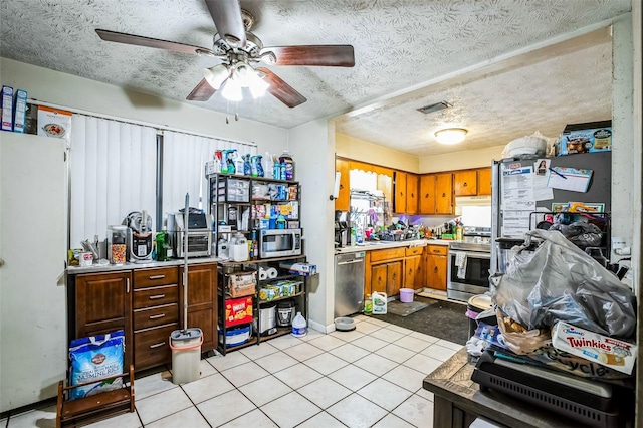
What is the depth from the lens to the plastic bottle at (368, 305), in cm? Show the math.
Edges: (368, 295), (367, 314)
Actual span parallel to the image plane ≈ 27.3 cm
Apparent span = √((368 - 367)² + (314 - 295)²) = 19 px
Focal length ≈ 300 px
Distance from the camera = focal length · actual span / apparent span = 300 · 27.3 / 19 = 431.1 cm
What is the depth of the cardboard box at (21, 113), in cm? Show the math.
Edges: (22, 90), (18, 132)
Actual span parallel to the image plane ≈ 30.8 cm
Apparent span = √((22 - 18)² + (132 - 90)²) = 42 px
Distance from the camera = focal length · actual span / apparent span = 300 · 30.8 / 42 = 220.0 cm
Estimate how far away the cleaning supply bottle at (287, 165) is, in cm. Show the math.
Edges: (285, 151), (288, 180)
Actual span parallel to the image plane ≈ 36.7 cm
Apparent span = √((288 - 285)² + (180 - 151)²) = 29 px
Distance from the camera = focal length · actual span / apparent span = 300 · 36.7 / 29 = 379.7 cm
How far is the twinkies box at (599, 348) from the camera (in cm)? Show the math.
Edges: (551, 334), (635, 360)
Actual span parallel to the image plane ≈ 21.6 cm
Apparent span = √((635 - 551)² + (360 - 334)²) = 88 px
Distance from the camera = focal length · actual span / apparent span = 300 · 21.6 / 88 = 73.6 cm
